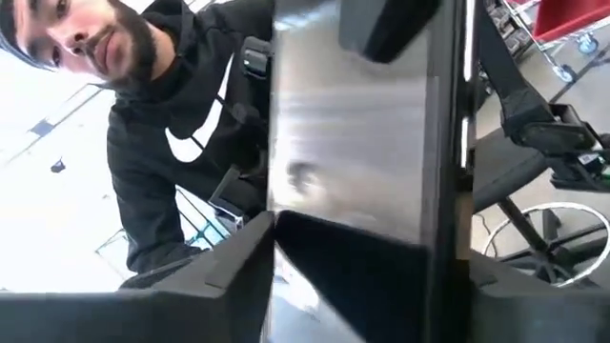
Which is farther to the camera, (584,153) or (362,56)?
(584,153)

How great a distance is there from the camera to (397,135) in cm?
6.7

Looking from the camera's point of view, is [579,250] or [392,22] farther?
[579,250]

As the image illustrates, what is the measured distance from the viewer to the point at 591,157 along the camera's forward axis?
441mm

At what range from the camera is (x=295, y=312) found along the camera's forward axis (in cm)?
10.5

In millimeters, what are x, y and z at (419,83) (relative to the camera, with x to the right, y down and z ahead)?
(23, -18, 62)

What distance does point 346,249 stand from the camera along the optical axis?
0.261 ft

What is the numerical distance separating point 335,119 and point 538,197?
218.1cm

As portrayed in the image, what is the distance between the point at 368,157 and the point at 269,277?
0.147 feet

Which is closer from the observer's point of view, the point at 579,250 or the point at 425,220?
the point at 425,220

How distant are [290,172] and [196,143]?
0.527m

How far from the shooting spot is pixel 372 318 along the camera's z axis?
0.254 feet

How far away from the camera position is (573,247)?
4.248 feet

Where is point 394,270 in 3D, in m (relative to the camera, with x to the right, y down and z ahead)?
(0.020, 0.021, 0.067)

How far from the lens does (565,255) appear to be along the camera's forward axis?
1279 millimetres

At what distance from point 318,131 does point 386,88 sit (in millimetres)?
27

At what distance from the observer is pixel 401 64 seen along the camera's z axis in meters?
0.065
